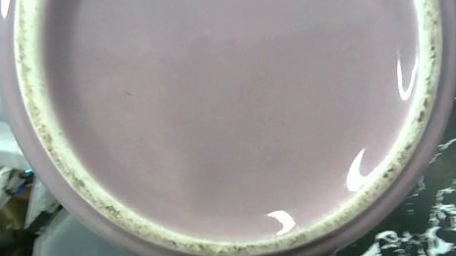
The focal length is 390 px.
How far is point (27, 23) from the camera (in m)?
0.070
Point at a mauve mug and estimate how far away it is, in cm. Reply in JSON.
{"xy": [227, 93], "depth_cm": 7.8}
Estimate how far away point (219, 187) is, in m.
0.076
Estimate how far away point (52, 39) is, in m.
0.072
